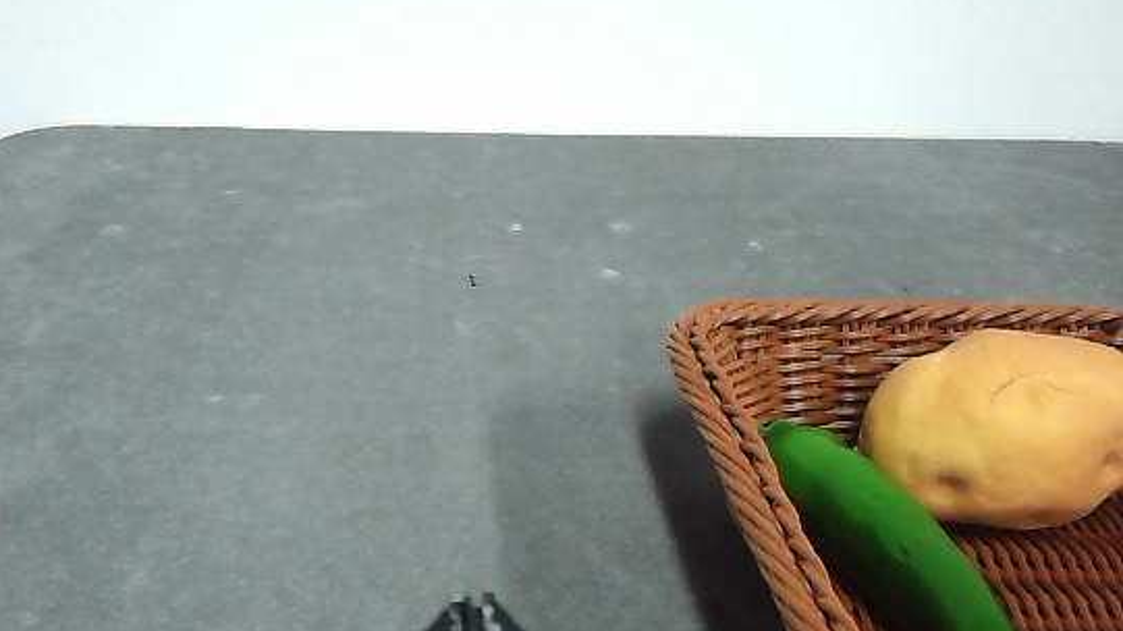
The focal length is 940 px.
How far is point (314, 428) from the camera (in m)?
0.38
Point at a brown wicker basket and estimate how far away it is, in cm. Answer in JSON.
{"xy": [752, 360], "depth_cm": 34.6}
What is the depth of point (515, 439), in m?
0.38
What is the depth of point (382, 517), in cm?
33.6
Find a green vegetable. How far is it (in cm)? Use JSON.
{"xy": [895, 553], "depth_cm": 26.6}
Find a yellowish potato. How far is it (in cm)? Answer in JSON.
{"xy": [995, 426], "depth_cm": 28.3}
